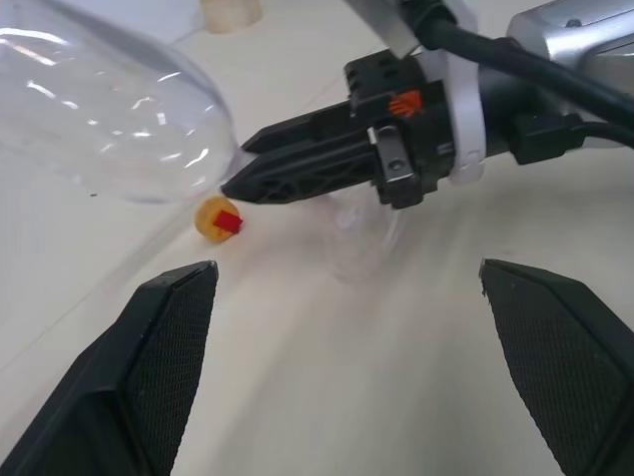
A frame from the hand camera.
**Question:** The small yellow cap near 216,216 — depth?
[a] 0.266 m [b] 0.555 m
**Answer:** a

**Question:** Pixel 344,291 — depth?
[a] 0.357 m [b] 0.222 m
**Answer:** b

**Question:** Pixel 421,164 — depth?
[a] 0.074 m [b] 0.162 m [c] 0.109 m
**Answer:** b

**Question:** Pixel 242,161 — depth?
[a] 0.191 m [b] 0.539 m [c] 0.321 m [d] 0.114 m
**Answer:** a

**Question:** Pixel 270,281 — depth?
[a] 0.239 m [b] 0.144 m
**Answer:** a

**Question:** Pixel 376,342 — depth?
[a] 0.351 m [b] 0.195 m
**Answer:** b

